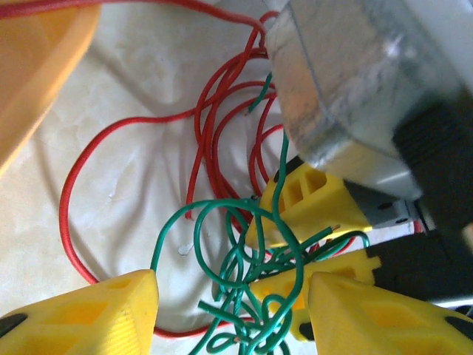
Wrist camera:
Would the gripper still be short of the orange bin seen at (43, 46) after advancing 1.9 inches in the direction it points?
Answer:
Yep.
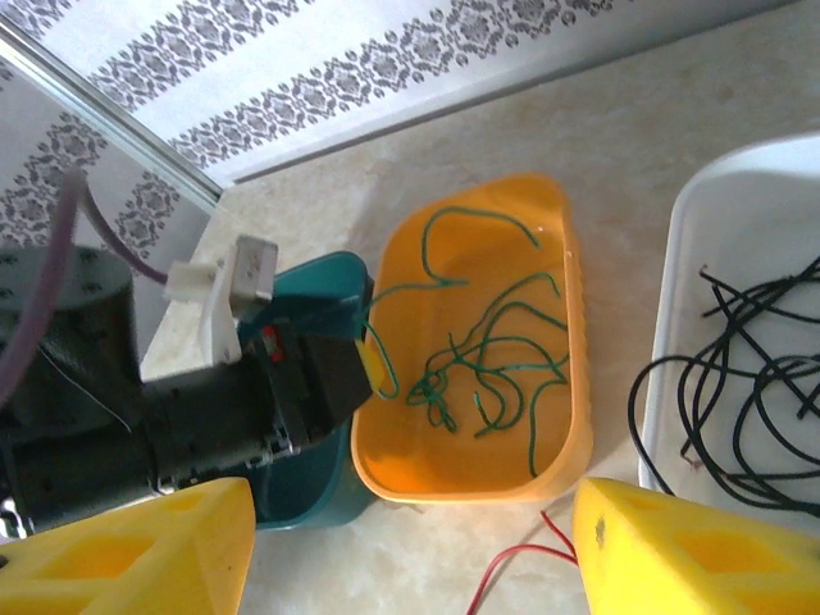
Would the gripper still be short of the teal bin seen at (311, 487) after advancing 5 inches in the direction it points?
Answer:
Yep.
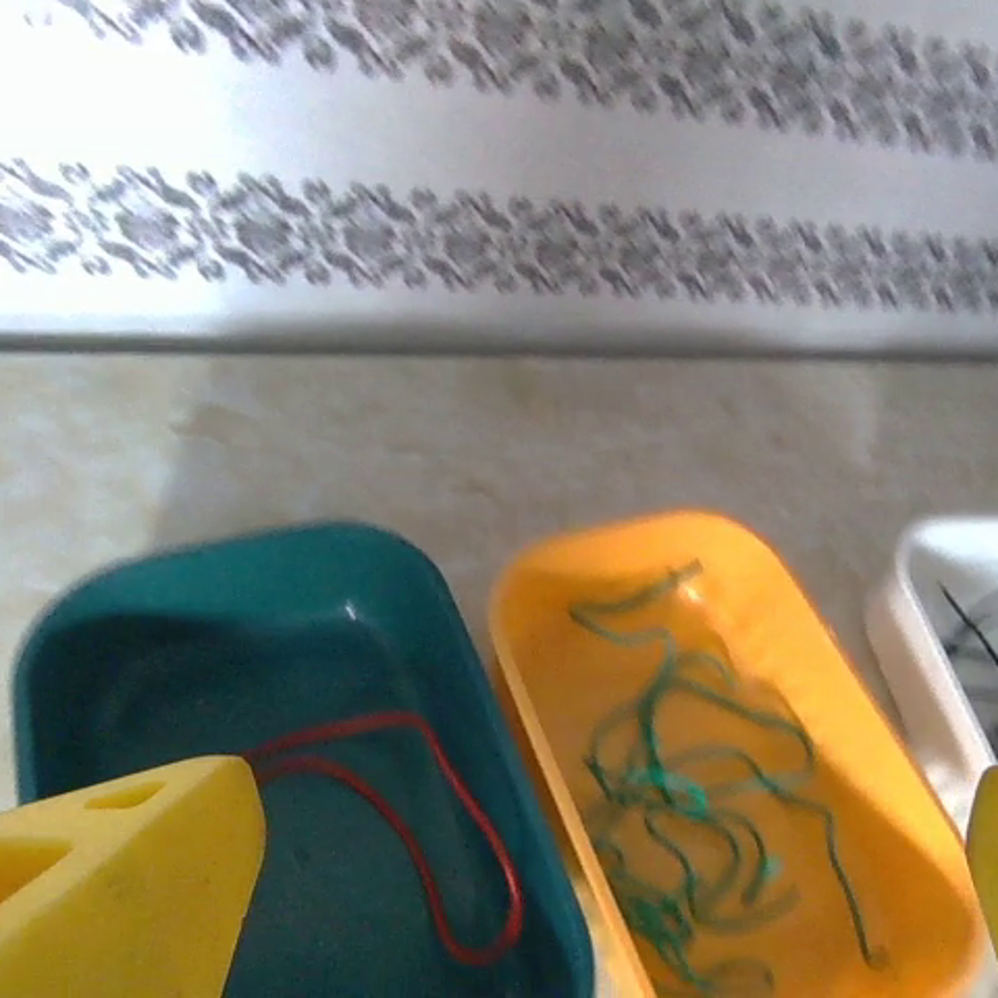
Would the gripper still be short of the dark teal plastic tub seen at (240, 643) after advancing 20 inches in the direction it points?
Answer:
Nope.
